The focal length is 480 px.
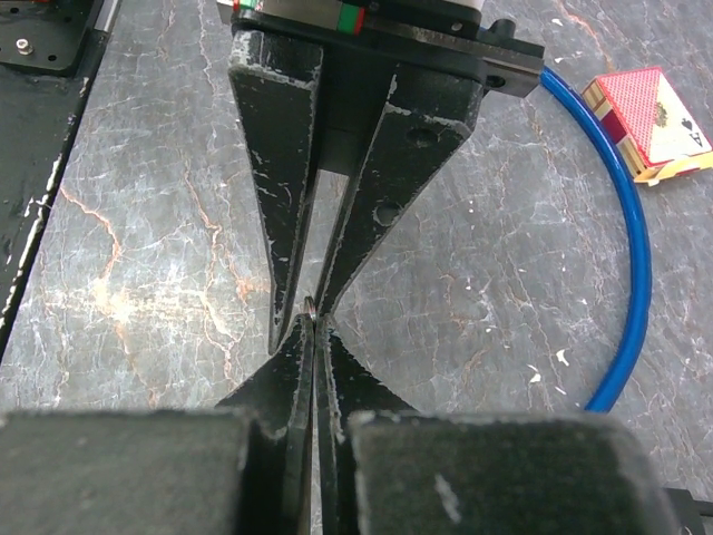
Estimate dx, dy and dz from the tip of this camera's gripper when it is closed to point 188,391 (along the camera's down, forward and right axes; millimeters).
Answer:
(57, 131, -87)

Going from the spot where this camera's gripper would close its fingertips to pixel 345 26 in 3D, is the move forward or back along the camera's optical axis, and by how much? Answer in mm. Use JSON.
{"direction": "back", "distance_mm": 39}

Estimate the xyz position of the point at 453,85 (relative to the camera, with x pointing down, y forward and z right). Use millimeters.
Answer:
(-42, 114, 22)

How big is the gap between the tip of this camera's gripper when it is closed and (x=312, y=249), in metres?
0.182

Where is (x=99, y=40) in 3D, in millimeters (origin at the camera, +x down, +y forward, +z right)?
(-178, 362, -202)

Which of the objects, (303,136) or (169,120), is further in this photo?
(169,120)

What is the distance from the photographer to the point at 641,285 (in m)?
0.352

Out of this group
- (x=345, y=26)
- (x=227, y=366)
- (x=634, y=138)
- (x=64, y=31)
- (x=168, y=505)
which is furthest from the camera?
(x=634, y=138)

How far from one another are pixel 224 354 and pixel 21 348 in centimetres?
12.0

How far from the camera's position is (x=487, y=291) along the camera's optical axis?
1.112 feet

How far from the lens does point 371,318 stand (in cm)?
31.7

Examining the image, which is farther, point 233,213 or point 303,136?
point 233,213

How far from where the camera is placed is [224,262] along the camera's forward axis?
1.027 feet

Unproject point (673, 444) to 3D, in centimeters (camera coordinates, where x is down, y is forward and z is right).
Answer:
(11.3, 32.2, 20.2)

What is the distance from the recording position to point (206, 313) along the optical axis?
0.299 metres

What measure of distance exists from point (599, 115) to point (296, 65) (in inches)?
14.85

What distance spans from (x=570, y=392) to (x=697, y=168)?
21.4 centimetres

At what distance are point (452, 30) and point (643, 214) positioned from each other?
32.1 cm

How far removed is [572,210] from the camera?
377 millimetres

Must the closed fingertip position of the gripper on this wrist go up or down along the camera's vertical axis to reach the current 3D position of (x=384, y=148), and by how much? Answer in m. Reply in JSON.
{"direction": "up", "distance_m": 0.048}

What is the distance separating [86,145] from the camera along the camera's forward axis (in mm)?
327

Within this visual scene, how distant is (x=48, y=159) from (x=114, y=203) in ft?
0.191

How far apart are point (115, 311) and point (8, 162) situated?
135 mm

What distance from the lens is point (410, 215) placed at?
0.351 meters

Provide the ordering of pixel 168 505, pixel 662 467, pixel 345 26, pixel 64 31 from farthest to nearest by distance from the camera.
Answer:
pixel 64 31 → pixel 662 467 → pixel 345 26 → pixel 168 505

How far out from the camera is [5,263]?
287 millimetres

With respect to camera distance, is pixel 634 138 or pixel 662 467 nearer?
pixel 662 467
